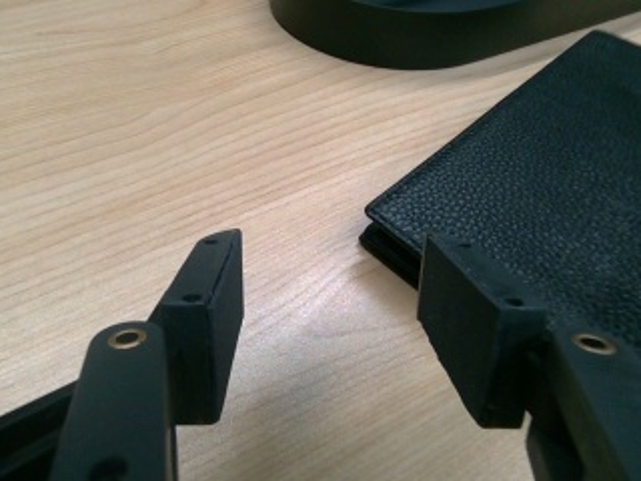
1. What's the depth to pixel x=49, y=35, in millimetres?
The camera is 228 millimetres from pixel x=49, y=35.
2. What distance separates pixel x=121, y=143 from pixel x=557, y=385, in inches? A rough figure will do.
Roughly 7 inches.
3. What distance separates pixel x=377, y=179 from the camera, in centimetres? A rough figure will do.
I'd say 18 centimetres.
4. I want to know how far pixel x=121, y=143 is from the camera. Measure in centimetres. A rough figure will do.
Looks like 18 centimetres.
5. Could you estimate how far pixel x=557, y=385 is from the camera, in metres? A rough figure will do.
Around 0.06 metres.
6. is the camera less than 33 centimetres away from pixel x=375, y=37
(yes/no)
yes
